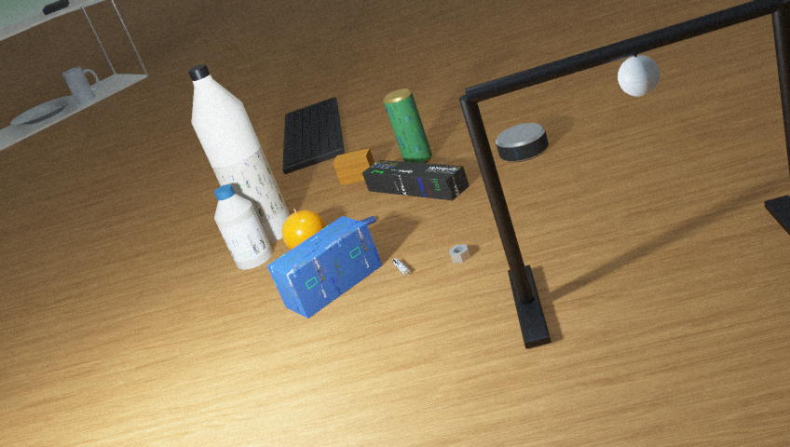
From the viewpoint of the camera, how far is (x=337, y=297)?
117.5 centimetres

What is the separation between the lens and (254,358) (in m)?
1.106

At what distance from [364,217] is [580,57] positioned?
597mm

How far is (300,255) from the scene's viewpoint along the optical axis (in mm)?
1158

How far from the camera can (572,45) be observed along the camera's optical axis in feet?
5.915

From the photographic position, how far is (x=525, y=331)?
95.0cm

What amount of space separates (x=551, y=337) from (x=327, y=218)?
22.74 inches

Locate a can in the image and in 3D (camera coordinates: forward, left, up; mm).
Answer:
[407,126], at (1454, -22, 172)

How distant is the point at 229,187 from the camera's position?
1.310 m

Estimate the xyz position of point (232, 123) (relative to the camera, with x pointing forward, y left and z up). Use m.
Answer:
(1.316, 0.259, 0.160)

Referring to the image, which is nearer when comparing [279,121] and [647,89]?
[647,89]

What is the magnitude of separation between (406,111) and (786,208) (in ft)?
2.164

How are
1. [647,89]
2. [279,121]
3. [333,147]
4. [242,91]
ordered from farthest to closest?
[242,91] → [279,121] → [333,147] → [647,89]

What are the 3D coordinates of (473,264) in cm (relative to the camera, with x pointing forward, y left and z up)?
(113.8, -10.9, -5.6)

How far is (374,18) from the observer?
2.637 m

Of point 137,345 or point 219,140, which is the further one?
point 219,140

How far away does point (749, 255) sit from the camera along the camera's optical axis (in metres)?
0.960

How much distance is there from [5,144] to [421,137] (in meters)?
1.809
